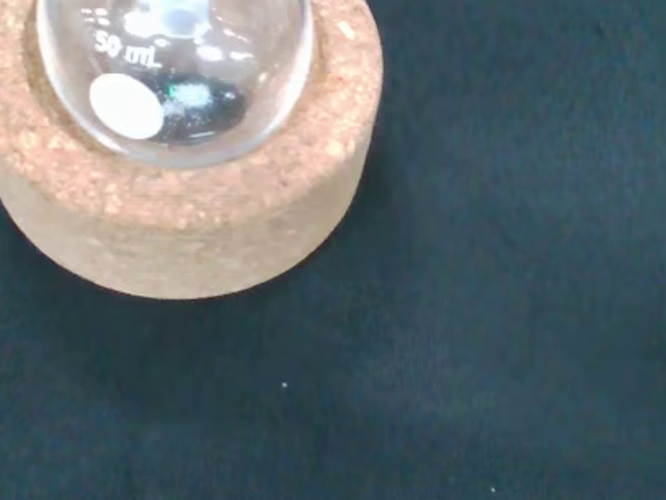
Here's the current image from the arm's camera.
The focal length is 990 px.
Comparing how far the spot at pixel x=500, y=198 and the round-bottom flask at x=175, y=44 are from the camera, the nearer is the round-bottom flask at x=175, y=44.
From where the picture was taken, the spot at pixel x=408, y=205 is about 21 cm away.
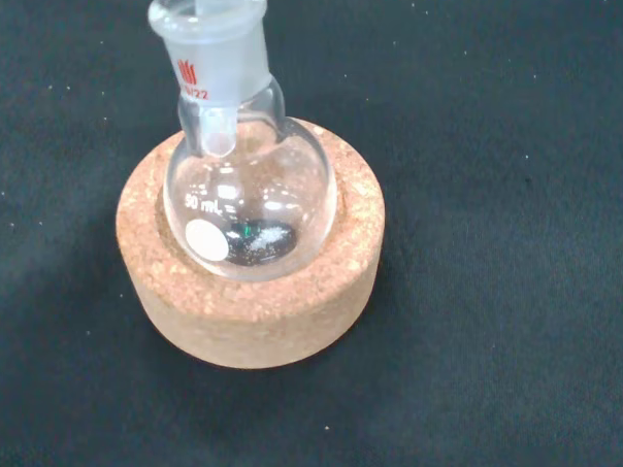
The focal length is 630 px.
From where the picture was taken, the round-bottom flask at x=246, y=197 is about 16 cm away.
